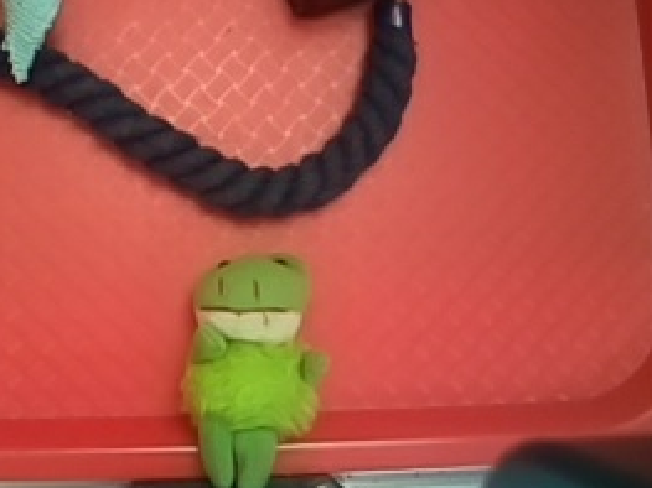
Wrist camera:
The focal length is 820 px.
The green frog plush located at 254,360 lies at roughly 25 cm from the camera.
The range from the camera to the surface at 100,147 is 28 cm.
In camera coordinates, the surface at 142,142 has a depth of 28 cm.
